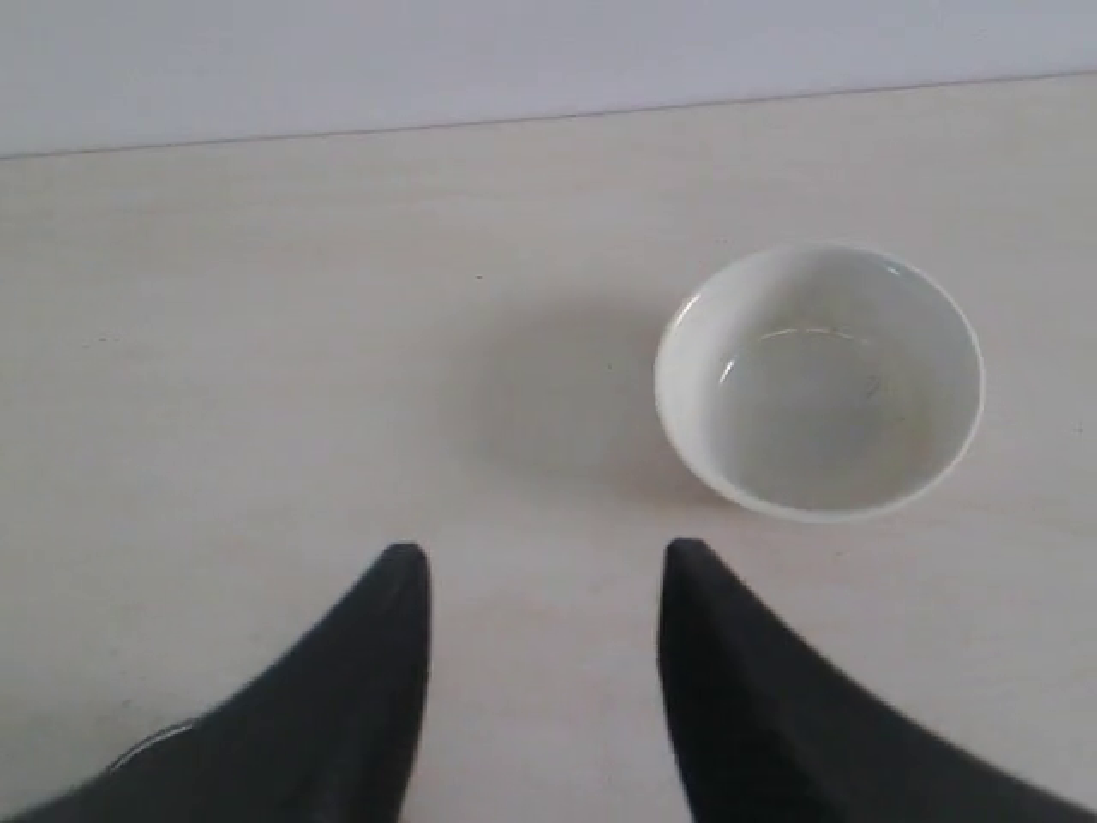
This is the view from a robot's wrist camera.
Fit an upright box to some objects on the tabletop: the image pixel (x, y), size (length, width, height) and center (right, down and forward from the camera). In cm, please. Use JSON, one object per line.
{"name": "white bowl", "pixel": [803, 381], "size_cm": [12.2, 11.9, 5.6], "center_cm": [11.6, -0.5, 37.2]}

